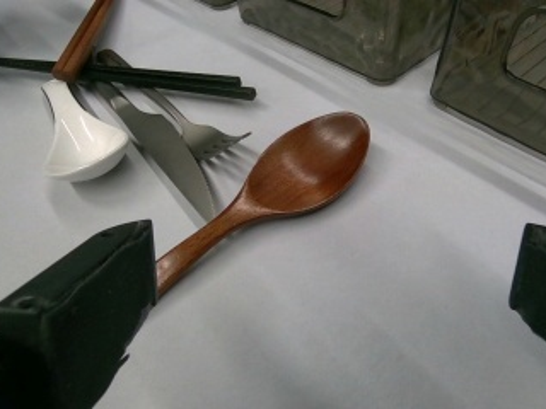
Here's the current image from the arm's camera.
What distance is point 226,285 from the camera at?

151mm

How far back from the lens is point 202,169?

194mm

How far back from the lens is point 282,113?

216mm

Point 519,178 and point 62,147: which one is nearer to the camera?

point 519,178

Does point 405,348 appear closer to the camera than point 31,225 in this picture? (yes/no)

yes

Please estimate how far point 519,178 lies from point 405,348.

101mm

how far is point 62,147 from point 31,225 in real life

43mm

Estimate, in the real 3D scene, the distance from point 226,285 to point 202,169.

69mm

